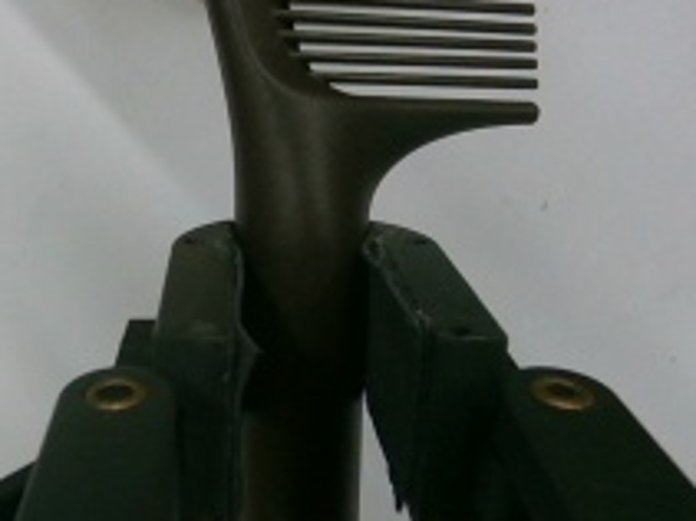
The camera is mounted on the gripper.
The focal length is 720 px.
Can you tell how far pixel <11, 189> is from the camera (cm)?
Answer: 20.0
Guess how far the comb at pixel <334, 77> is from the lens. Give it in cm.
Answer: 9.2
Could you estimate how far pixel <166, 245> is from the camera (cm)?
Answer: 20.4
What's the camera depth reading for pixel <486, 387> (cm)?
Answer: 7.6
